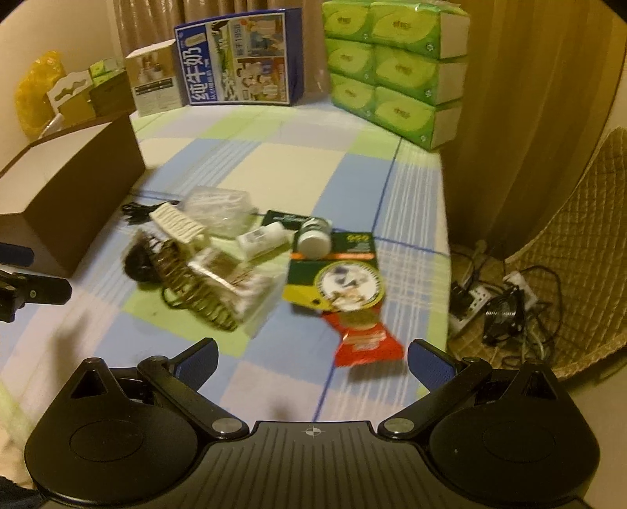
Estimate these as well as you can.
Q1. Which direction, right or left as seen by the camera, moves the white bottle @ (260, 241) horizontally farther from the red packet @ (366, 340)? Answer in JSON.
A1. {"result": "left"}

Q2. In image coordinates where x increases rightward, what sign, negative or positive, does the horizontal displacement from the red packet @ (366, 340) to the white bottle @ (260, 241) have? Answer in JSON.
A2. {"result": "negative"}

